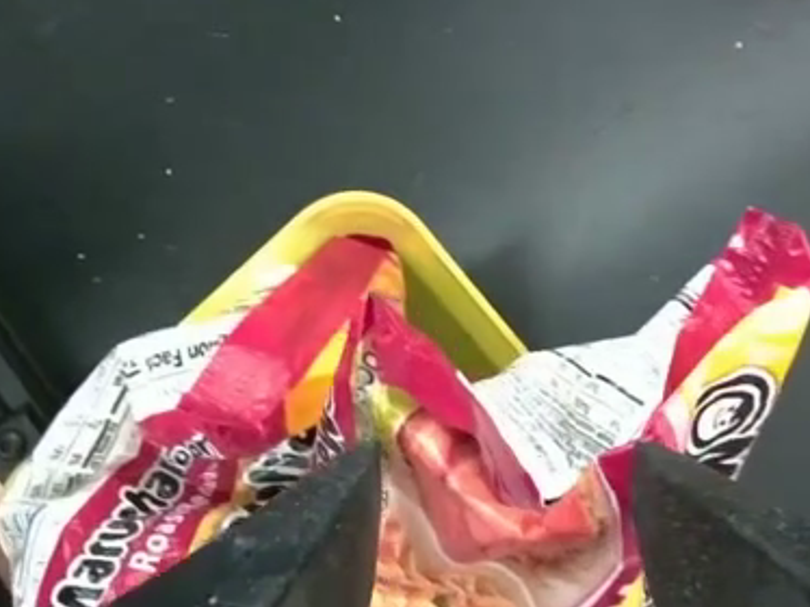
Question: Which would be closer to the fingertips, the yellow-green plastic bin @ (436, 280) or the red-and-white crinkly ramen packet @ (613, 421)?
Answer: the red-and-white crinkly ramen packet

